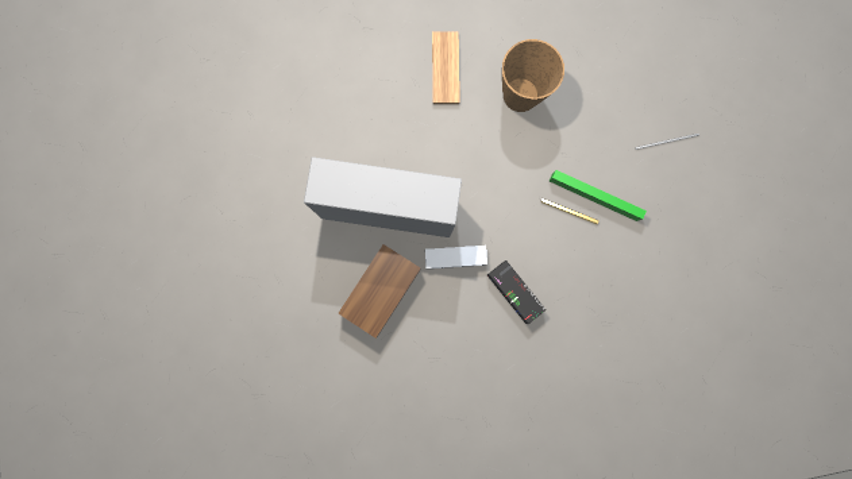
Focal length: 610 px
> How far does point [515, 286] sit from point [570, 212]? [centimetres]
11cm.
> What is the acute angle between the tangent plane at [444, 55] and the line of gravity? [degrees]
90°.
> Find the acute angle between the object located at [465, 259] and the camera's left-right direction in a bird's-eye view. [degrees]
4°.
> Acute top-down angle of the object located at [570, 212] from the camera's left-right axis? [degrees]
22°.
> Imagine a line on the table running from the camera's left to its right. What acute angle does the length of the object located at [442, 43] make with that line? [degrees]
90°.
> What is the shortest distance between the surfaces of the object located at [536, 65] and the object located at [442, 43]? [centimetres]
5cm.
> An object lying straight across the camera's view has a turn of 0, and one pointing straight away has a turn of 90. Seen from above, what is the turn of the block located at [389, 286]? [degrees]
57°.
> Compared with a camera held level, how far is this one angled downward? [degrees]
84°.
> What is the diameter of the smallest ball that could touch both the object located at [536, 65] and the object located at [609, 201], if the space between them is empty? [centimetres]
8cm.
